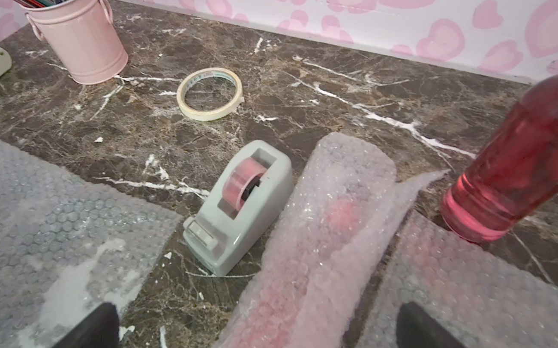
Prompt: Let me know whether the spot at (10, 65) is farther from the camera than 200 mm.
Response: Yes

Prompt: Which of these two is further from the camera: the spot at (219, 22), the spot at (452, 101)?
Response: The spot at (219, 22)

Prompt: What's the camera's distance to the spot at (502, 115)? (in millimetres)
Response: 360 mm

Prompt: the depth at the spot at (326, 227)? (in millimetres)
Response: 222 mm

